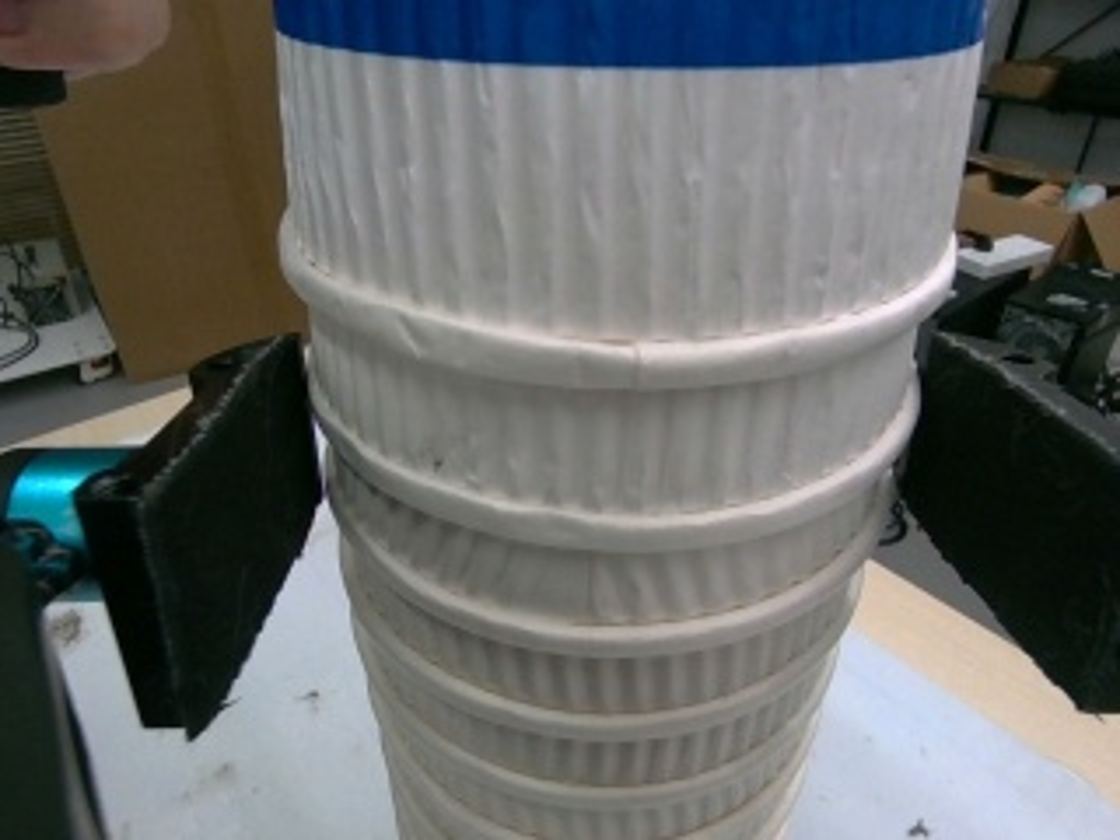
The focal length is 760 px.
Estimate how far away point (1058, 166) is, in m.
2.789
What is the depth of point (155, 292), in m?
1.782
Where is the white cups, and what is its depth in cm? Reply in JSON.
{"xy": [614, 474], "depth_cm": 6.8}
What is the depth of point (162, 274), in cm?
177.0
